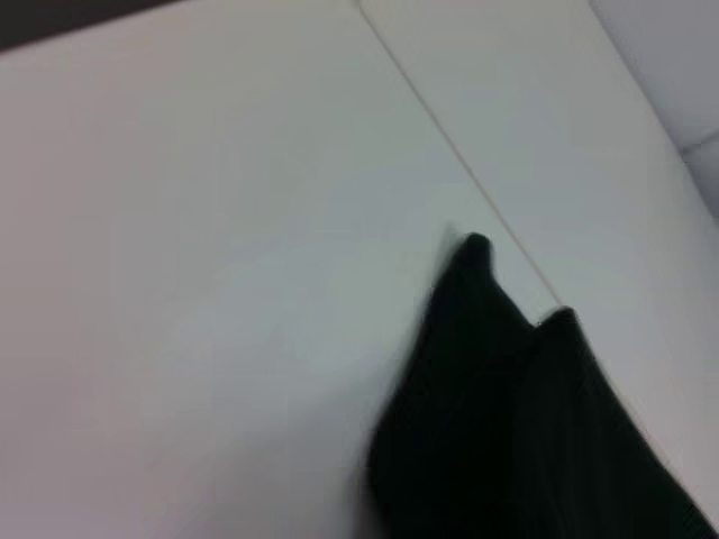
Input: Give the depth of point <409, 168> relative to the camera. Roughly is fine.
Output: Approximately 30 cm.
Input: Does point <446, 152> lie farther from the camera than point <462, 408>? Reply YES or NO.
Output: YES.
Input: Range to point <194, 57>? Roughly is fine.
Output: Approximately 22 cm.
